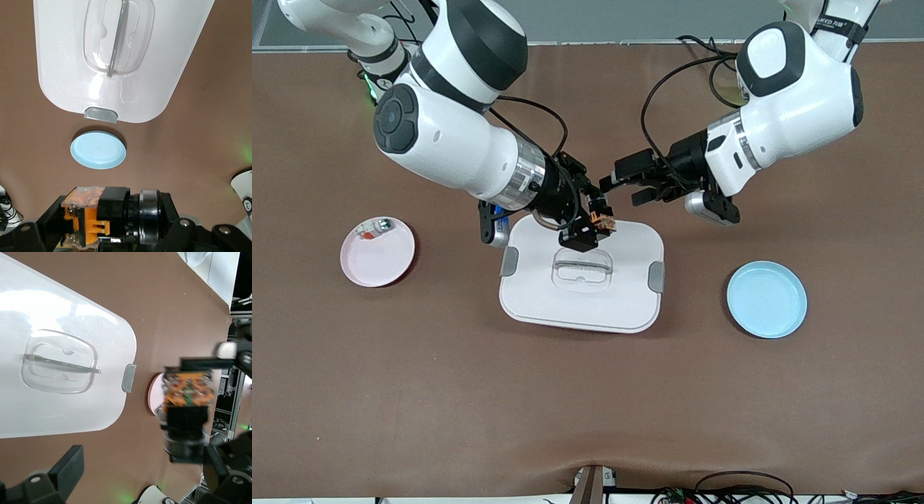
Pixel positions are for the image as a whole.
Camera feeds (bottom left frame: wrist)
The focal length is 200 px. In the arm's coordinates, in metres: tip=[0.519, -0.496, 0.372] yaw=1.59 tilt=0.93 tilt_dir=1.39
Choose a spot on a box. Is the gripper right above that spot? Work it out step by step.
Box: at (50, 394)
Going straight down, the gripper lands at: (28, 402)
Error right in the image ≈ 0.033 m
Error up in the image ≈ 0.002 m
Image right, in the arm's axes = (cos(yaw), sin(yaw)) = (cos(1.59), sin(1.59)) = (-0.019, 1.000)
Image up, in the arm's axes = (-sin(yaw), cos(yaw)) = (-1.000, -0.019)
Move = error right * image right + error up * image up = 0.033 * (-0.019, 1.000) + 0.002 * (-1.000, -0.019) = (-0.003, 0.033) m
Goal = tip + move = (0.519, -0.496) + (-0.003, 0.033) = (0.516, -0.463) m
Distance to move = sqrt((-0.003)^2 + 0.033^2) = 0.033 m
Lined up (within 0.02 m)? 0.033 >= 0.02, so no
